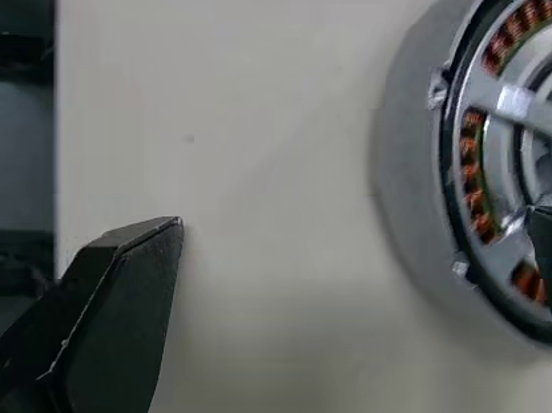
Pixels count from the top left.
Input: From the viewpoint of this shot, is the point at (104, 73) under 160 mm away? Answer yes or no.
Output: yes
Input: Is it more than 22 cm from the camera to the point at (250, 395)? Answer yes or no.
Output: no
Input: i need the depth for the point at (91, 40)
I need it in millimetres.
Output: I'd say 105 mm.
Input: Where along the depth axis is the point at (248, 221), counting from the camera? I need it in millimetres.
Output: Approximately 113 mm.
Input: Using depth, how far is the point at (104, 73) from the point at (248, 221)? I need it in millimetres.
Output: Close to 42 mm.
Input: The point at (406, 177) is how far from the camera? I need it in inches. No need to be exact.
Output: Roughly 4 in.
